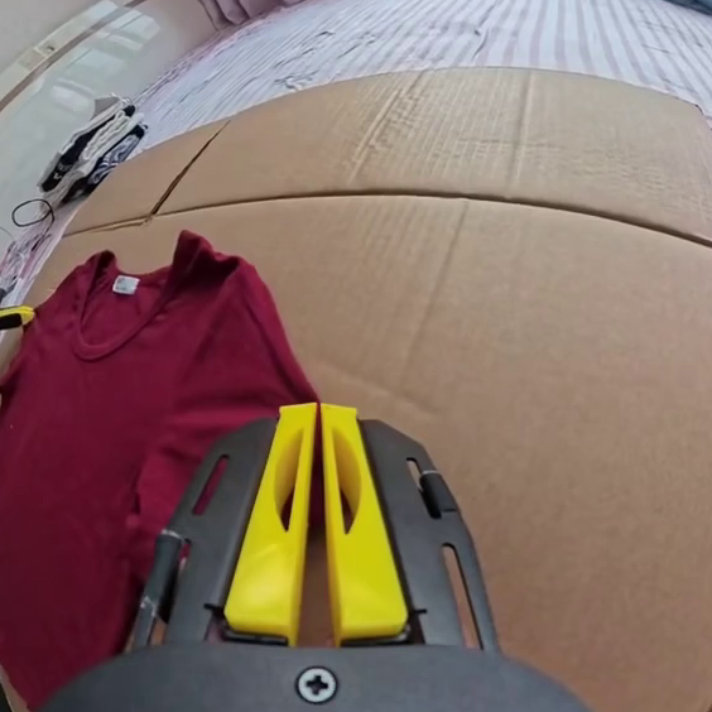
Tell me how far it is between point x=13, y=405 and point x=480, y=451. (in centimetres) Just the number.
78
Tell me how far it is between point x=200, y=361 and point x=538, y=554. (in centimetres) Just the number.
31
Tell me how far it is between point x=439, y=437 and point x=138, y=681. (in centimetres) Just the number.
20
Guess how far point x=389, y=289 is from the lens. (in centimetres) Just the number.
29
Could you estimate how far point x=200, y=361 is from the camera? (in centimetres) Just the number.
31
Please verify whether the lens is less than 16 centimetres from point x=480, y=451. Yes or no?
no
